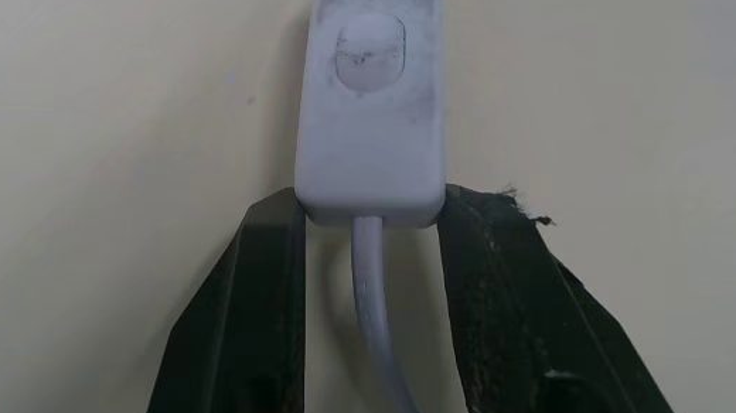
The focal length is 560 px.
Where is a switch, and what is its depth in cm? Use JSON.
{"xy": [371, 86], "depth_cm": 9.2}
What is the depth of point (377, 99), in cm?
9.1
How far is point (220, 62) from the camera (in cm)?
12.8
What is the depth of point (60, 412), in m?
0.092
